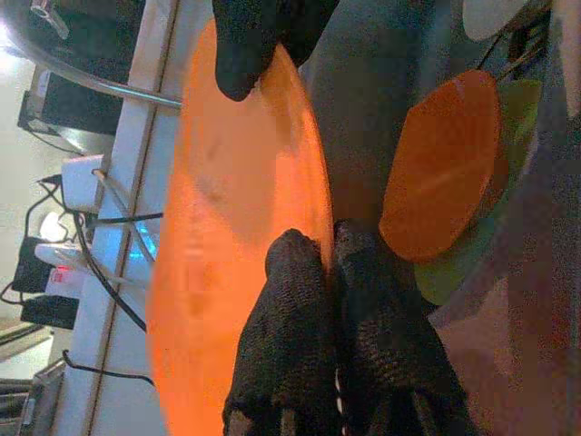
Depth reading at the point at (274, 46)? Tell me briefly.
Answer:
The depth is 12.9 cm.
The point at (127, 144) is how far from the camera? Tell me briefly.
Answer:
Somewhere near 50.0 cm.
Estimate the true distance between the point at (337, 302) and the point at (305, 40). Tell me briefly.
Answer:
10.7 cm or so.
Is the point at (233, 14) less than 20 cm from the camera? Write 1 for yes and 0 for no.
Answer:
1
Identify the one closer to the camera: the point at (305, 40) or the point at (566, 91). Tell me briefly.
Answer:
That's the point at (566, 91).
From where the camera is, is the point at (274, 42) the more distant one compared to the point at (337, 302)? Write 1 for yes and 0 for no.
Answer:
1
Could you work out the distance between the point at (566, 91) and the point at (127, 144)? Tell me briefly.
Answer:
Estimated: 50.7 cm.
